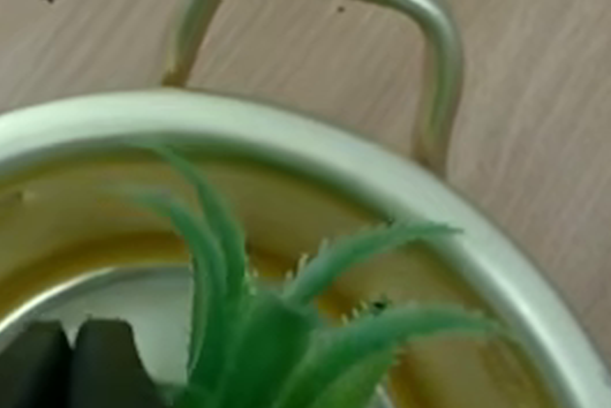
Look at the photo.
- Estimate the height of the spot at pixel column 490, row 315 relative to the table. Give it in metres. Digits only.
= 0.068
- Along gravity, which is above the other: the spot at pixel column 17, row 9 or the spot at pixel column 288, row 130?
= spot at pixel column 288, row 130
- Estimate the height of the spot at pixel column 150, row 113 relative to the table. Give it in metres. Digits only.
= 0.073
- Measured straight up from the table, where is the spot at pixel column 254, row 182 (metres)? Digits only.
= 0.060
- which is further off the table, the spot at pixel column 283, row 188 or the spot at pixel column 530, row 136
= spot at pixel column 283, row 188
